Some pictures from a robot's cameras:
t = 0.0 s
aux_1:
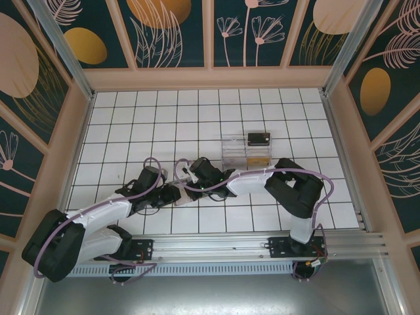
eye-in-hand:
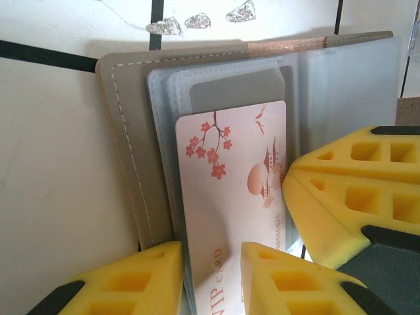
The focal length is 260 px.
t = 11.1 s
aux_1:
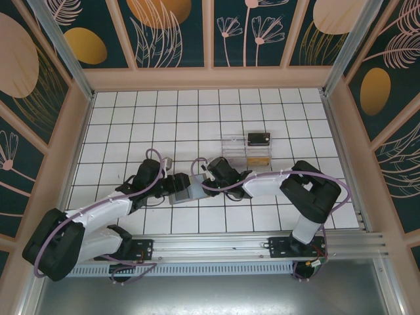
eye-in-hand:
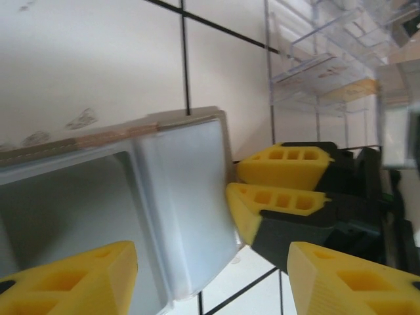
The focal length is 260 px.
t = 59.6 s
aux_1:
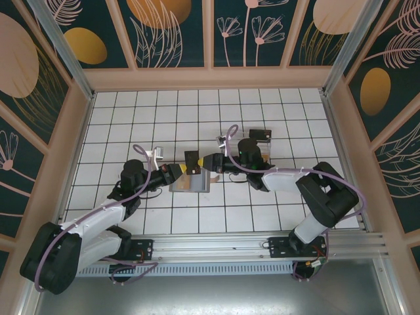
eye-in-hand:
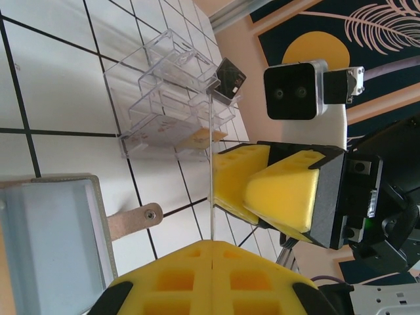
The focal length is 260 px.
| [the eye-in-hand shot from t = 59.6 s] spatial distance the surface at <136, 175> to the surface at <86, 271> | 5 inches |
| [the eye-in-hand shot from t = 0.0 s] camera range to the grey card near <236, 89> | 3 inches |
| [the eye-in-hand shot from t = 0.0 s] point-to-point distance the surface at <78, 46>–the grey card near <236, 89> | 2 inches |
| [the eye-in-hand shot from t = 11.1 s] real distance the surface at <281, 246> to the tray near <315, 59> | 6 inches |
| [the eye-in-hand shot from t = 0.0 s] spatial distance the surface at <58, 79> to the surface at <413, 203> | 4 inches |
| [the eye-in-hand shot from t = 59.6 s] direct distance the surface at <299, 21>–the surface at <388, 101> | 13 inches |
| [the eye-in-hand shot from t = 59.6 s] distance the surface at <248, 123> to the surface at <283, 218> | 27 inches |
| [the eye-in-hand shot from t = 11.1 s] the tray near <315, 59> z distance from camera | 8 inches |
